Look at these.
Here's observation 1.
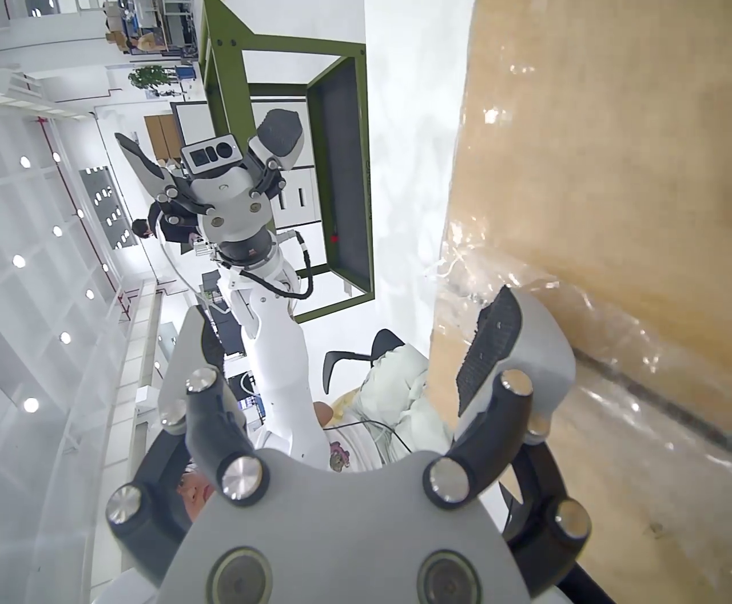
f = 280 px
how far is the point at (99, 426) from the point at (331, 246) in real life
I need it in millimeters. 6791 millimetres
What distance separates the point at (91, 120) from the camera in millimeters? 4710 millimetres
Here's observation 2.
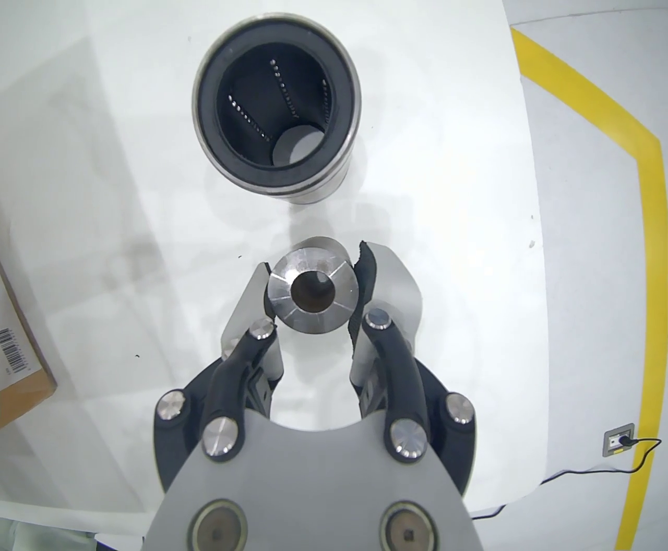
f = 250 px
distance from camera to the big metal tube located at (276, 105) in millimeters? 106 millimetres
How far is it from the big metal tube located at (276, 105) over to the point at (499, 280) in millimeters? 153 millimetres
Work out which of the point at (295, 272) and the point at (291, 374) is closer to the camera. the point at (295, 272)
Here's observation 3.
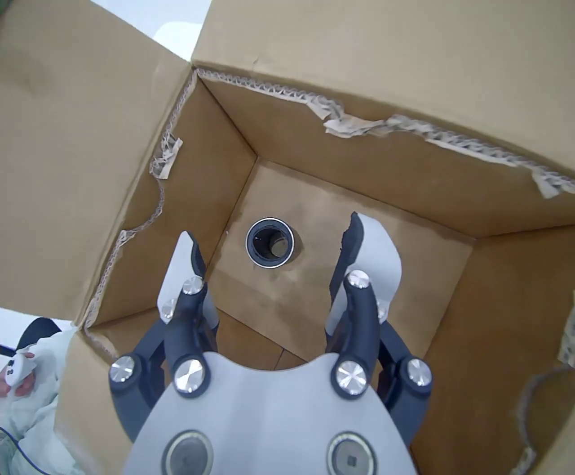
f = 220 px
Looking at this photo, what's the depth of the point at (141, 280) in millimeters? 192 millimetres
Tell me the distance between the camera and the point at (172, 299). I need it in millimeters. 89 millimetres
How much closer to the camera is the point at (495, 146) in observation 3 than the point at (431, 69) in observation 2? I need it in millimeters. 20 millimetres
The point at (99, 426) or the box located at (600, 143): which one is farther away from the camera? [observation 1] the point at (99, 426)
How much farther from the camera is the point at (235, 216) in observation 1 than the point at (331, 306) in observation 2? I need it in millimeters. 161 millimetres
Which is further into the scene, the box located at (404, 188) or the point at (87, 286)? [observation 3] the box located at (404, 188)
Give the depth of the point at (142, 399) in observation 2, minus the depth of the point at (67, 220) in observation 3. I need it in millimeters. 41 millimetres
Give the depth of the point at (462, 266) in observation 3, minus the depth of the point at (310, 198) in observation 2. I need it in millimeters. 119 millimetres
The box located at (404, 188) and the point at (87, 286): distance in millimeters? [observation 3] 276 millimetres
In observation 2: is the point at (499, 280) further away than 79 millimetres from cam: yes
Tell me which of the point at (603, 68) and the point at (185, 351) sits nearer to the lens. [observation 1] the point at (603, 68)
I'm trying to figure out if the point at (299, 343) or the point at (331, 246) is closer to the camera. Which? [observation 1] the point at (299, 343)
